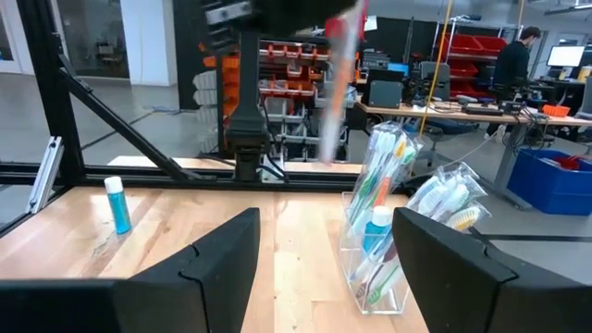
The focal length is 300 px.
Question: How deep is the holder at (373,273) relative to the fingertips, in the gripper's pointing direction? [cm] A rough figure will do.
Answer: roughly 20 cm

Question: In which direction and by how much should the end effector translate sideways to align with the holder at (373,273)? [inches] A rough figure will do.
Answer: right by 3 in

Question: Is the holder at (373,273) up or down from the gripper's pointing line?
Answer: down

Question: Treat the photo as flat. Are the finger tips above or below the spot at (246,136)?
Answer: below

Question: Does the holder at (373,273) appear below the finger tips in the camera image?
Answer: yes

